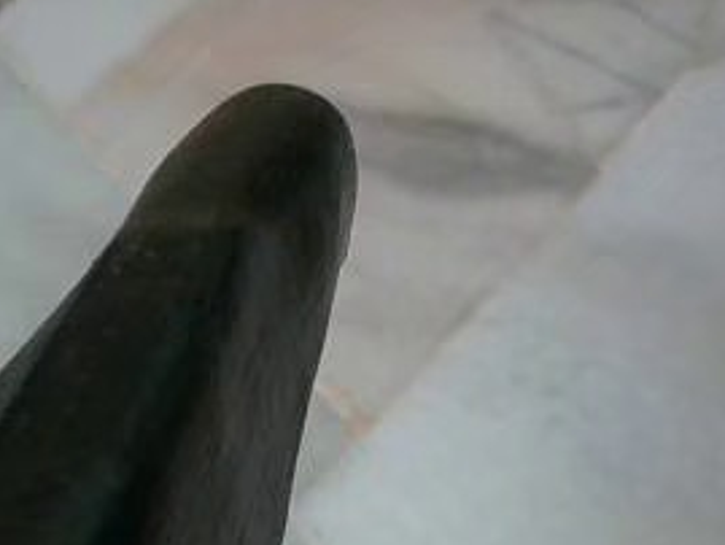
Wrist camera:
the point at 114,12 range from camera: 84.8 cm
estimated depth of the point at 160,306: 7.0 cm
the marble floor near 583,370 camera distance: 66.9 cm
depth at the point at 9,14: 86.6 cm
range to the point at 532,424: 66.4 cm
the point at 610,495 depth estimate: 63.9 cm
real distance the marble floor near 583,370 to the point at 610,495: 7.5 cm
